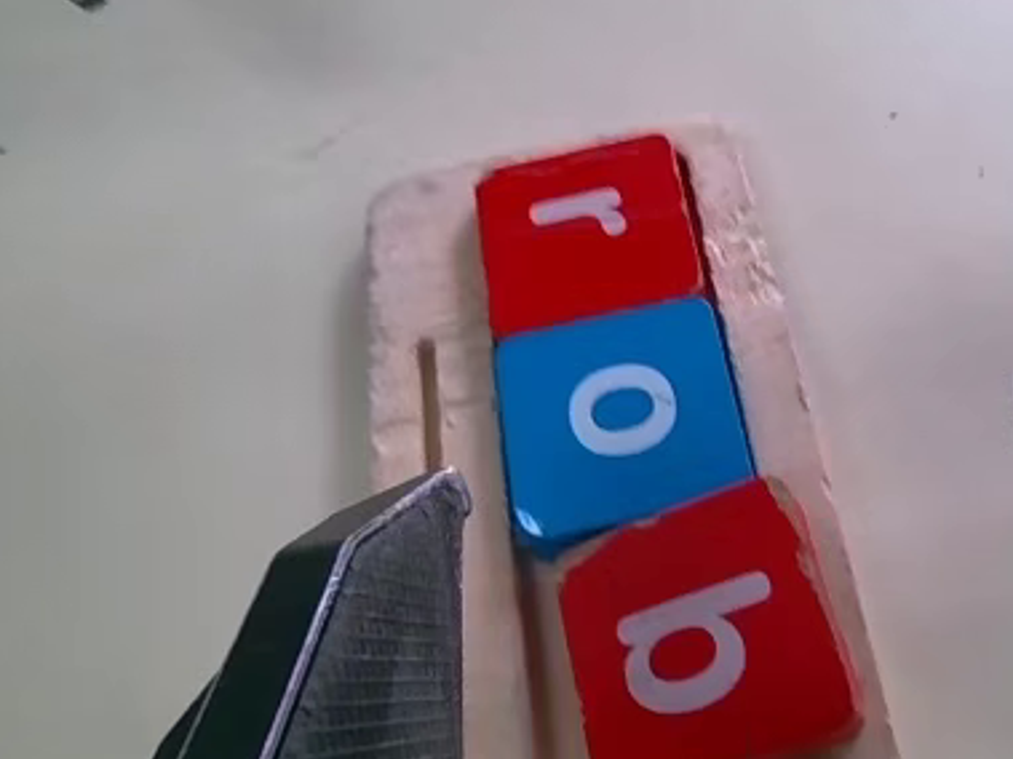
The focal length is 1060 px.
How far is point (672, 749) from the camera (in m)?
0.116
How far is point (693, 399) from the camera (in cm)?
13.8
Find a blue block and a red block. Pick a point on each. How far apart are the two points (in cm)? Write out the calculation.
Blue block: at (621, 423), depth ≈ 13.7 cm
Red block: at (709, 666), depth ≈ 12.0 cm
Offset in the image plane ≈ 2.9 cm
Depth offset = 13.7 - 12.0 = 1.7 cm
Distance = √(offset in the image plane² + depth offset²) = √(2.9² + 1.7²) = 3.4 cm
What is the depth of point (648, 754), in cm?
11.6
